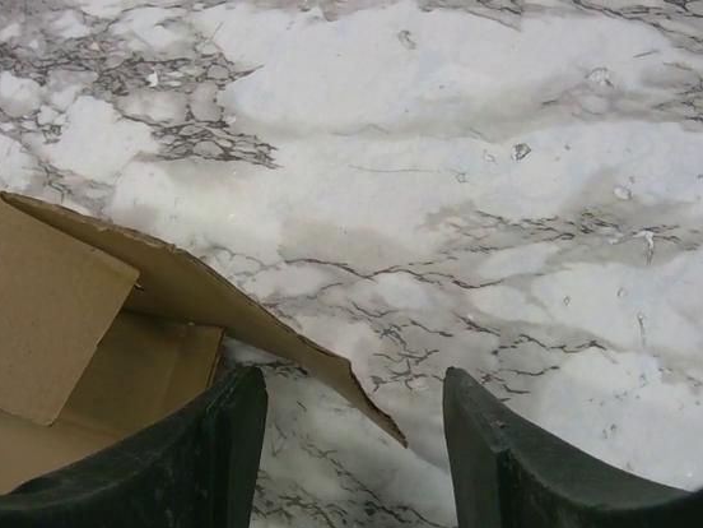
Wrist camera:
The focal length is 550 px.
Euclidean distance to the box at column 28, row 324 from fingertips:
82 millimetres
